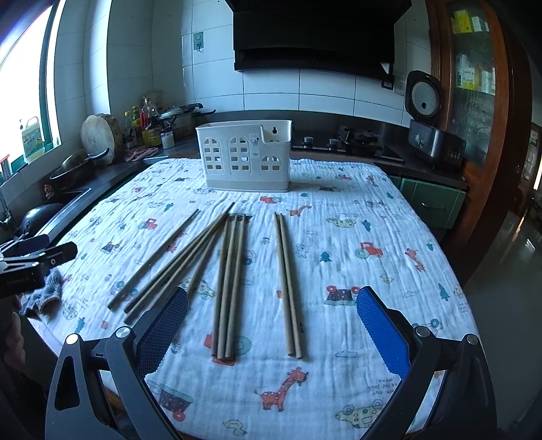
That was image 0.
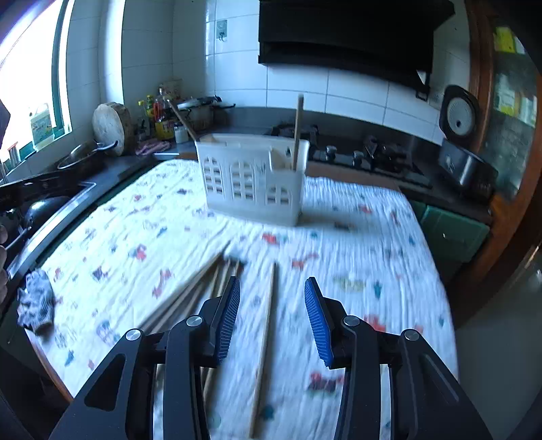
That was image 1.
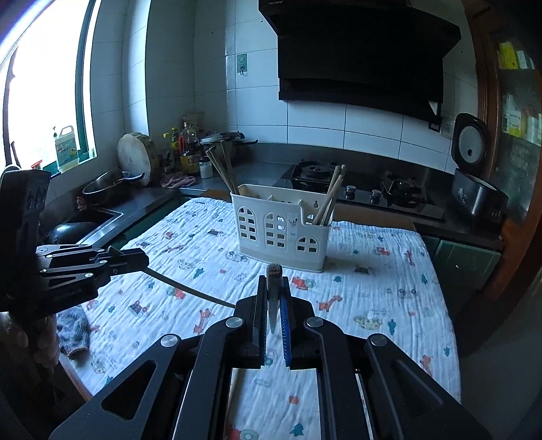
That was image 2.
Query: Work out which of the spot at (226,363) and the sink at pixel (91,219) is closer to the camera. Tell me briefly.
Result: I'd say the spot at (226,363).
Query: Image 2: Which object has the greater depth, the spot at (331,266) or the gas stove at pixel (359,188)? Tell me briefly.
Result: the gas stove at pixel (359,188)
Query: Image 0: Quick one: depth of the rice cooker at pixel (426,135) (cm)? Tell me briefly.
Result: Maybe 68.6 centimetres.
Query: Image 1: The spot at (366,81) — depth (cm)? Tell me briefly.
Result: Close to 78.4 centimetres.
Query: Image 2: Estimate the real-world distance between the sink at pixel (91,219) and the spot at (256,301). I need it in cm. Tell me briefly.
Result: The distance is about 99.4 centimetres.
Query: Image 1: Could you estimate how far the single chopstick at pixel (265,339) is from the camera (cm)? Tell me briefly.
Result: Approximately 21.5 centimetres.
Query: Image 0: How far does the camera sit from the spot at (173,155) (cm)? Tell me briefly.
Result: Looks like 75.9 centimetres.
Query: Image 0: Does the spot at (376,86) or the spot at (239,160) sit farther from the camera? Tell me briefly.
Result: I think the spot at (376,86).
